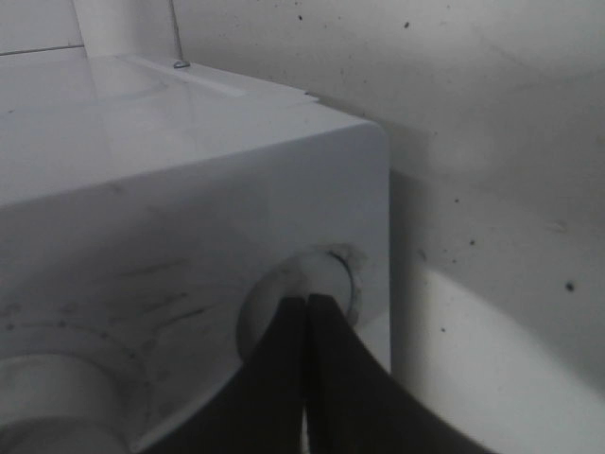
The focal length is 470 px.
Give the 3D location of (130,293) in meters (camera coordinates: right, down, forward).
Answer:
(-0.035, 0.017, 0.096)

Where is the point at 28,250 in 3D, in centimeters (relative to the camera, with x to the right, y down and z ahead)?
(-4.9, 0.7, 8.5)

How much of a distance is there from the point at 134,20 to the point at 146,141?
0.370 m

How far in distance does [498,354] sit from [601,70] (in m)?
0.075

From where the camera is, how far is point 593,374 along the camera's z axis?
10.1 centimetres

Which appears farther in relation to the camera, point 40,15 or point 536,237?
point 40,15

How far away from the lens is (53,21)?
29.68 inches

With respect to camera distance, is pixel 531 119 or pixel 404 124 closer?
pixel 531 119

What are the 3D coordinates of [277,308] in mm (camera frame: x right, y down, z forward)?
(-6, 23, 109)

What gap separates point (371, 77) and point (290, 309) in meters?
0.077

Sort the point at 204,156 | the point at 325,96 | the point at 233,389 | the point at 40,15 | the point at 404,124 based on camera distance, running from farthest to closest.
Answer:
the point at 40,15 → the point at 325,96 → the point at 404,124 → the point at 204,156 → the point at 233,389

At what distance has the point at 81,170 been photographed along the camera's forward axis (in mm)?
95

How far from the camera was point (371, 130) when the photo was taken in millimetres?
115

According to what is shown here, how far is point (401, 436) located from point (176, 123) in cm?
9.6

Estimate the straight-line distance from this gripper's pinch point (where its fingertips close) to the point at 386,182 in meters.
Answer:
0.044

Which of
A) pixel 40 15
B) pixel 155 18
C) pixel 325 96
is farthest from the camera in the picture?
pixel 40 15

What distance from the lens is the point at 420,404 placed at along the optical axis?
7.2cm

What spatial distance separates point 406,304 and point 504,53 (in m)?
0.087

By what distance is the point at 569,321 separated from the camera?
103 mm

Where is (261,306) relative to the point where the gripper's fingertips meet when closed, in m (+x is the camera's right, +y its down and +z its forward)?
(-0.010, -0.008, -0.008)

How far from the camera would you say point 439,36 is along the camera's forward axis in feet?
0.380

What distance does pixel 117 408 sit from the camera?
0.093 meters

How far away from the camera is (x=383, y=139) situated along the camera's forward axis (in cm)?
11.7

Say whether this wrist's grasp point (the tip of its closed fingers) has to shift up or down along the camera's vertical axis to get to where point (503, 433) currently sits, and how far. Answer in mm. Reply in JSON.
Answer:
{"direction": "down", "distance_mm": 30}

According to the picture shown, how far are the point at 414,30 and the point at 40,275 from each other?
10.3cm

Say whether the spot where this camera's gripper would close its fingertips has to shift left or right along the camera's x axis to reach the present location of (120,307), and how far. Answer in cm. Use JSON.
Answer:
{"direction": "left", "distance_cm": 3.7}

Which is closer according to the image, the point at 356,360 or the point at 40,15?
the point at 356,360
